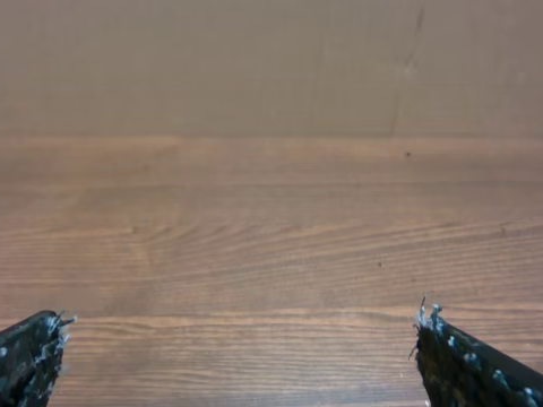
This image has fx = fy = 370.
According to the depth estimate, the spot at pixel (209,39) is 21.0 inches from the camera.
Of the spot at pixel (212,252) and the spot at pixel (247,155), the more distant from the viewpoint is the spot at pixel (247,155).
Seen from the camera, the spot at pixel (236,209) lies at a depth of 17.1 inches.
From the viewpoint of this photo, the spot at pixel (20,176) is 18.3 inches away.
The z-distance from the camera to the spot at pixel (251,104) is 23.5 inches.
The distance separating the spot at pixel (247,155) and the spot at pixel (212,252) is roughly 8.9 inches.
